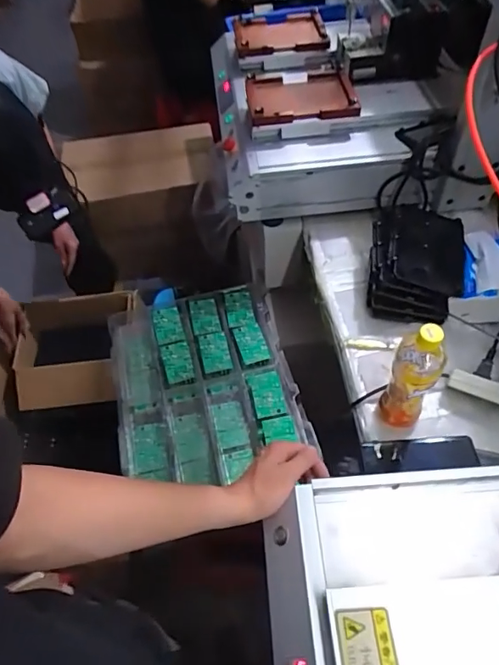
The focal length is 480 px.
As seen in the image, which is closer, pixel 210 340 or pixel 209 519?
pixel 209 519

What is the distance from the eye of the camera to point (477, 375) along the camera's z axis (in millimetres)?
764

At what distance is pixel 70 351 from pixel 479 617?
4.095 ft

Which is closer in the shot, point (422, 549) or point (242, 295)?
point (422, 549)

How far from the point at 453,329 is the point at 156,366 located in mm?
604

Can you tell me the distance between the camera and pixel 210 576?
48.00 inches

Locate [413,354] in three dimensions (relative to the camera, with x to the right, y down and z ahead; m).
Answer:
(0.237, 0.031, 0.693)

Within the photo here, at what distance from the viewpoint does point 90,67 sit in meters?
2.26

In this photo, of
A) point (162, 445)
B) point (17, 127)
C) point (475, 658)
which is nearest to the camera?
point (475, 658)

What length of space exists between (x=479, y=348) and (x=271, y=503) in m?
0.47

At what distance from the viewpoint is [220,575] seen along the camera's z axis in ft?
4.00

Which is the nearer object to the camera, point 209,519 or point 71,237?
point 209,519

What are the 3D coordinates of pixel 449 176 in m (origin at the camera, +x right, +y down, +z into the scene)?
(0.391, -0.307, 0.942)

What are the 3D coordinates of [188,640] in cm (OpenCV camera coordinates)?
(-15.0, 76.2, 118.8)

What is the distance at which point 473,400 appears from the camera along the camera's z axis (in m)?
0.78

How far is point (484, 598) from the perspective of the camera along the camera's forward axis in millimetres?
471

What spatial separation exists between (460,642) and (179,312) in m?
0.82

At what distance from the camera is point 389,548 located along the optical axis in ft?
1.67

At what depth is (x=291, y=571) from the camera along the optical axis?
53.3cm

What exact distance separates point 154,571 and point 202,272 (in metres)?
1.02

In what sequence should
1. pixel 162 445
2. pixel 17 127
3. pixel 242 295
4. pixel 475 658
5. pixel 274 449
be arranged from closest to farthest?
pixel 475 658, pixel 274 449, pixel 17 127, pixel 162 445, pixel 242 295

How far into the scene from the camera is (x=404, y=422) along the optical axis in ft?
2.41

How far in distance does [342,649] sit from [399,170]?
816 millimetres
